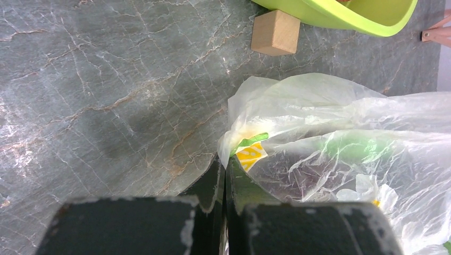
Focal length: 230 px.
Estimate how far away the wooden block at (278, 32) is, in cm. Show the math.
Physical size ≈ 4.0 cm
Edge pixels: (253, 29), (298, 36)
Size in pixels = √((298 - 253)² + (36 - 29)²) = 46 px
Distance = focal length · physical size / size in pixels = 230 · 4.0 / 46 = 20.0 cm
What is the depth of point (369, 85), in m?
0.351
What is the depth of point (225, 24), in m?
0.197
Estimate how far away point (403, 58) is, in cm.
40.3
